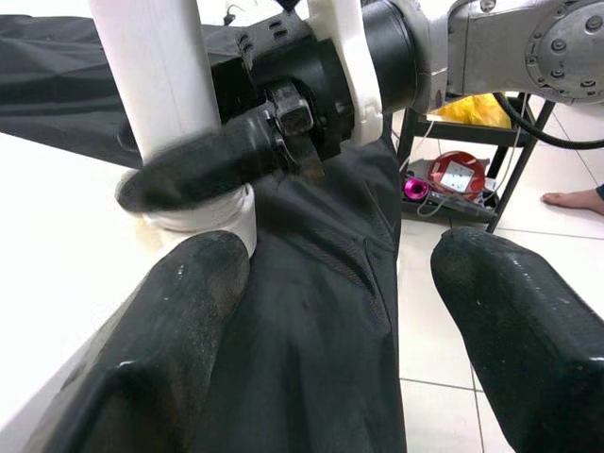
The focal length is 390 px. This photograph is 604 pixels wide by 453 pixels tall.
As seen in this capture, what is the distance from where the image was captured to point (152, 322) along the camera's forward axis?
0.060m

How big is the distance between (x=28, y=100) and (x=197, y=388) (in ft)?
1.272

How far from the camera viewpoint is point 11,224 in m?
0.203

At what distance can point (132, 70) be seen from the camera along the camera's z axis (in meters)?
0.144

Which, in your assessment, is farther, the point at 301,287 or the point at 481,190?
the point at 481,190

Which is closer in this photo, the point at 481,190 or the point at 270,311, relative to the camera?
the point at 270,311

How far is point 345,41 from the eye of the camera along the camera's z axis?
0.141 metres

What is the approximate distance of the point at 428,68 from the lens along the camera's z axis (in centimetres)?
16.8

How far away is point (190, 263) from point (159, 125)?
97 mm

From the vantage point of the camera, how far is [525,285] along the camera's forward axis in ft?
0.220

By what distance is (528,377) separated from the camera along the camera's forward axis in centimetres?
6.3

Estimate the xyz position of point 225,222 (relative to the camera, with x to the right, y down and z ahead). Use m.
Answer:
(-0.042, -0.002, 0.188)

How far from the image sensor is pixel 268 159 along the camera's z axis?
149 mm

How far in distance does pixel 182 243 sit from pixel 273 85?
8.7 cm

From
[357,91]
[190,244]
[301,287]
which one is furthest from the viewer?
[301,287]

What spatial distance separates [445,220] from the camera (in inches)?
46.29

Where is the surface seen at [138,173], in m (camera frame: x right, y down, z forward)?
(-0.070, -0.021, 0.155)

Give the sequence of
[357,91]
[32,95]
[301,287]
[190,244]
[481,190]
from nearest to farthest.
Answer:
[190,244], [357,91], [301,287], [32,95], [481,190]

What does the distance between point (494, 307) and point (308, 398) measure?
105 mm

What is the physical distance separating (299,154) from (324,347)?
85mm

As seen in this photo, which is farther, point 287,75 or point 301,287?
point 301,287

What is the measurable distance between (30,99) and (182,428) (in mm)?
392

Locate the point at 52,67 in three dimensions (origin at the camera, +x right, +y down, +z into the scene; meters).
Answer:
(-0.264, -0.160, 0.386)
